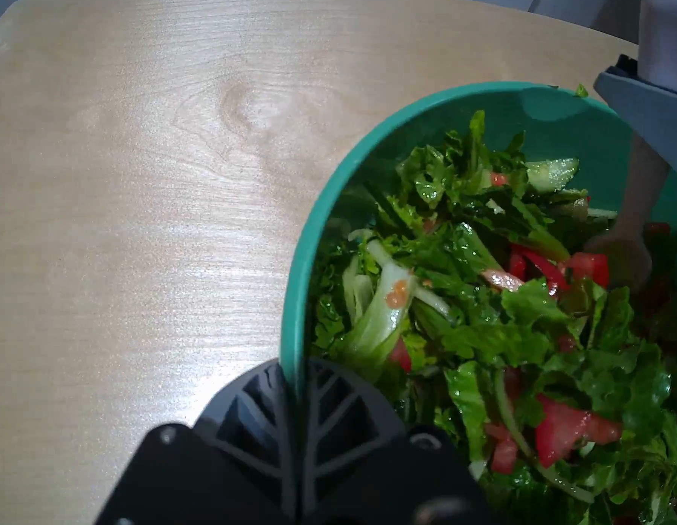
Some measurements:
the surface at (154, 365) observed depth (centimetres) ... 16.4
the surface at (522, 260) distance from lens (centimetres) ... 14.7
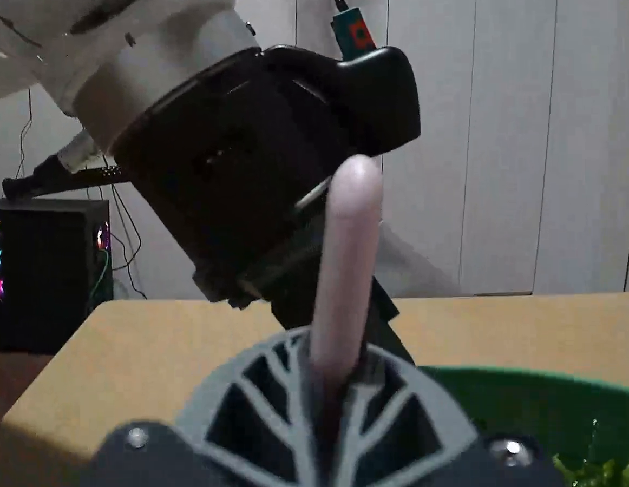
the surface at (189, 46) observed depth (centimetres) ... 17.8
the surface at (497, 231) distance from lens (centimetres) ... 247.4
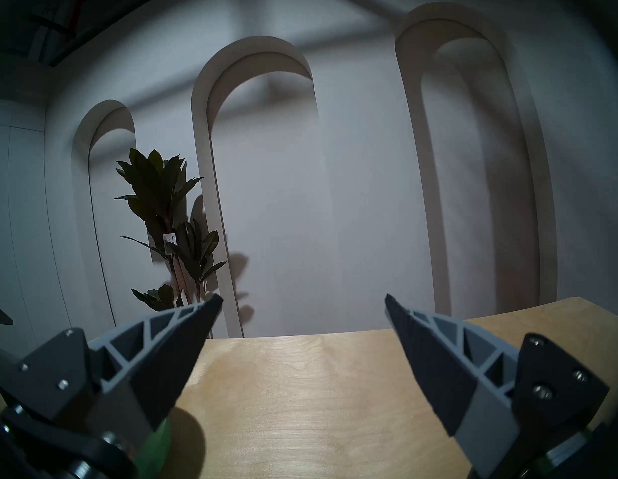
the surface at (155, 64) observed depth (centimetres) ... 147.5
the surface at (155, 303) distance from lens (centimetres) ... 130.7
